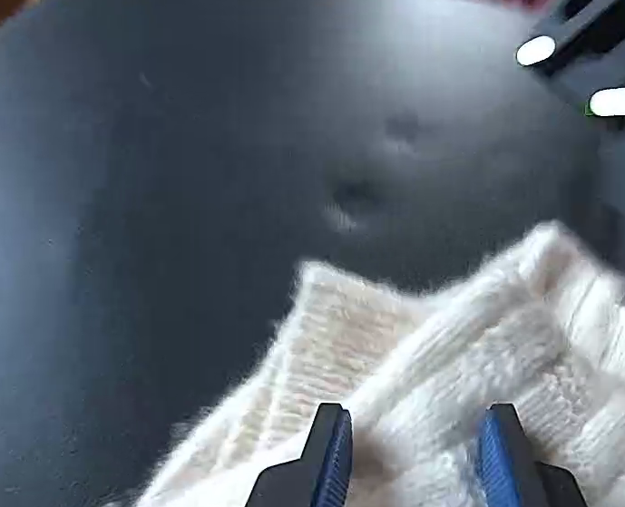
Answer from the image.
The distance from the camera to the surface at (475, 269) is 8.7 inches.
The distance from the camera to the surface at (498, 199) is 9.7 inches.
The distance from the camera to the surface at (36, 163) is 10.1 inches.
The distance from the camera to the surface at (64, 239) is 8.9 inches.
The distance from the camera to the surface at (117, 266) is 8.6 inches.
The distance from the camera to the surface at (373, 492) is 4.6 inches.
